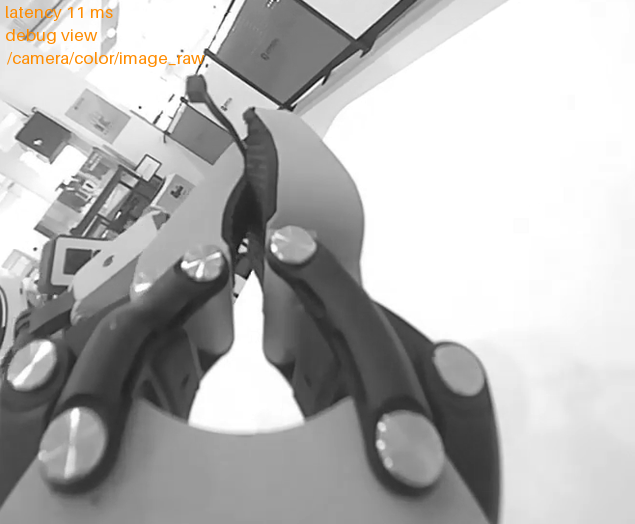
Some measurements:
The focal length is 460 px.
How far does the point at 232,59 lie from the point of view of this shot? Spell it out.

Three hundred forty centimetres.

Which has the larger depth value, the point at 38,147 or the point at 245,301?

The point at 38,147.

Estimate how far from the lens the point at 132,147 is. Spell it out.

Four hundred sixty-four centimetres.

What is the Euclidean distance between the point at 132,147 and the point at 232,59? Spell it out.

One hundred ninety-two centimetres.

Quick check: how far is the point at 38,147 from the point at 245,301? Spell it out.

Five hundred sixteen centimetres.

